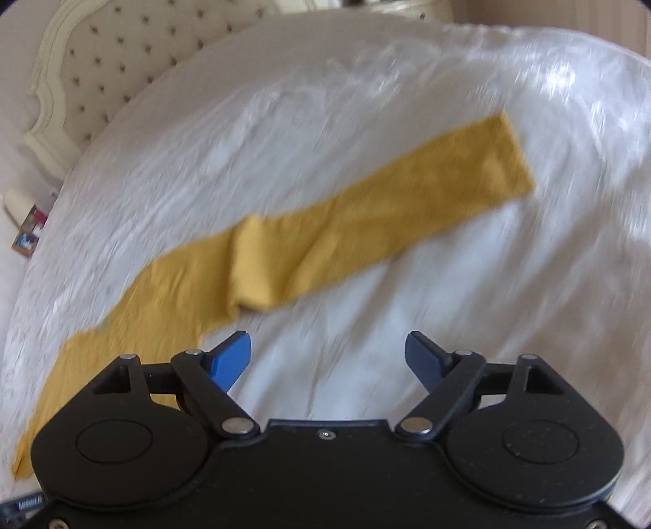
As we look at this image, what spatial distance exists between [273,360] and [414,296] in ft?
0.453

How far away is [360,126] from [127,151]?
983 millimetres

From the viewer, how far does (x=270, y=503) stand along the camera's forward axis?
0.123ft

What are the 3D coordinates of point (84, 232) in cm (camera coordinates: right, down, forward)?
(-74.0, -11.2, 68.8)

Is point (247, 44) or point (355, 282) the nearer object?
point (355, 282)

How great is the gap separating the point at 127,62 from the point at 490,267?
5.547 ft

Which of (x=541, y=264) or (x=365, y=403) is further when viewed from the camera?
(x=365, y=403)

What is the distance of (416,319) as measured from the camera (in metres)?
0.217

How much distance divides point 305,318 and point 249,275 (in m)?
0.082

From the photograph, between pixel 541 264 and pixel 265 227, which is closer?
pixel 541 264

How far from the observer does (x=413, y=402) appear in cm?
19.8

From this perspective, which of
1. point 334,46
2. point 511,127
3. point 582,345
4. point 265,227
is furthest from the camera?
point 334,46

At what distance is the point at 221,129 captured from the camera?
61.0 centimetres

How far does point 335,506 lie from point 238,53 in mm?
1271

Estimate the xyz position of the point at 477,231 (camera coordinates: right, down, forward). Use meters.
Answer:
(0.108, -0.028, 0.204)

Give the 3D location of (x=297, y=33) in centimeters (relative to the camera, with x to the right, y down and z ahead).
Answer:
(-11.5, -82.2, 81.6)

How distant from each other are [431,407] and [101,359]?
50.4 centimetres

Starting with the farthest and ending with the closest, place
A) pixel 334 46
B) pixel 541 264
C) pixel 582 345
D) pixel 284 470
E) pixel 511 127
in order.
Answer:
pixel 334 46
pixel 511 127
pixel 541 264
pixel 582 345
pixel 284 470

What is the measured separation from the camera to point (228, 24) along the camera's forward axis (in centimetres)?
104.1

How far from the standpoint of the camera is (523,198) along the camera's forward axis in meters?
0.187

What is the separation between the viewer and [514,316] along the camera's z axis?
177 mm

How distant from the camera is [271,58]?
0.763m

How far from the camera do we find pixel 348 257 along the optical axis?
269 millimetres
